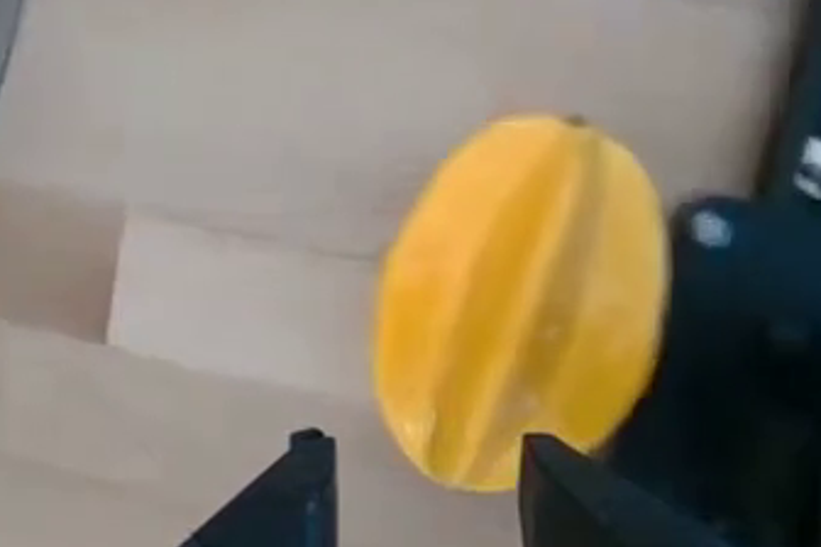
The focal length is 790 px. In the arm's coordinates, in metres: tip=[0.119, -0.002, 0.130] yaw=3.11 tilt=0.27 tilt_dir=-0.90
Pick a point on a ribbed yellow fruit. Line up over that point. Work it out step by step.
Ribbed yellow fruit: pixel (524, 272)
Where the gripper would land: (458, 340)
Gap right in the picture ≈ 0.015 m
Gap up in the picture ≈ 0.017 m
Picture right, in the arm's axes = (cos(yaw), sin(yaw)) = (cos(3.11), sin(3.11)) = (-1.000, 0.032)
Picture up, in the arm's axes = (-sin(yaw), cos(yaw)) = (-0.032, -1.000)
Move = gap right × picture right + gap up × picture up = 0.015 × (-1.000, 0.032) + 0.017 × (-0.032, -1.000) = (-0.016, -0.017) m
New position = tip + move = (0.119, -0.002) + (-0.016, -0.017) = (0.103, -0.019) m
Length of the move = √((-0.016)² + (-0.017)²) = 0.023 m
Lined up before the move (within 0.02 m)? 0.023 ≥ 0.02, so no
